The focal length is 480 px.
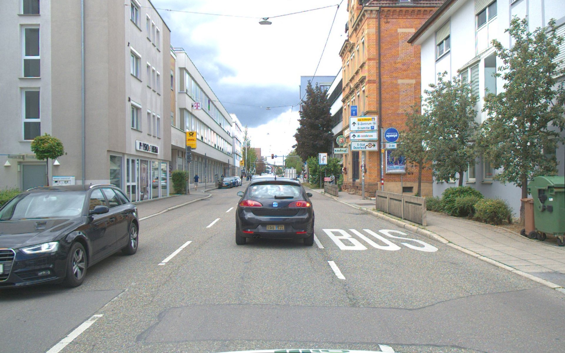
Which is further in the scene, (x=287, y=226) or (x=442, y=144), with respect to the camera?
(x=442, y=144)

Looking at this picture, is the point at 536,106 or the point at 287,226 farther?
the point at 536,106

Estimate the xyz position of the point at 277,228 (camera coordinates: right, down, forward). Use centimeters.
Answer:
(-19, 106, 966)

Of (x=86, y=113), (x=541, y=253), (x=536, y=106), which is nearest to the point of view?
(x=541, y=253)

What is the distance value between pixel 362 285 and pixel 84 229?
439cm

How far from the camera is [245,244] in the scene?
10.1 m

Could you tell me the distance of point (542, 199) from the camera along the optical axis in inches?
419

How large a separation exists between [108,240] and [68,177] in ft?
49.8

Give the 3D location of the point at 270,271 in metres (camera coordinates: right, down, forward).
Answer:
(-0.27, 1.50, 7.60)

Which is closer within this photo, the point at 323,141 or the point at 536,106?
the point at 536,106

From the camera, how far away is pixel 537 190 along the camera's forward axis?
426 inches

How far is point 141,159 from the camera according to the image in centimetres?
2759

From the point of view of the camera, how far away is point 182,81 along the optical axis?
48.8m

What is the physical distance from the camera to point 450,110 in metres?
17.7

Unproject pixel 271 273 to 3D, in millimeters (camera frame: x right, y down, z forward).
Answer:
(-250, 1493, 7437)

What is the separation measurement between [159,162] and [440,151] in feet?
66.6

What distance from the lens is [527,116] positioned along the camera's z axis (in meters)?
12.3

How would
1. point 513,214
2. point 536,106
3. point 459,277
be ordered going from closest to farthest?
1. point 459,277
2. point 536,106
3. point 513,214

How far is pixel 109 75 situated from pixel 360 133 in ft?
49.7

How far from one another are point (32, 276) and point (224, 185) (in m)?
54.4

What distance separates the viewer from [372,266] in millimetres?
8272

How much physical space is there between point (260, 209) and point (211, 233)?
3.78 meters

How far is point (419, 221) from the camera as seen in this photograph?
14.4 m
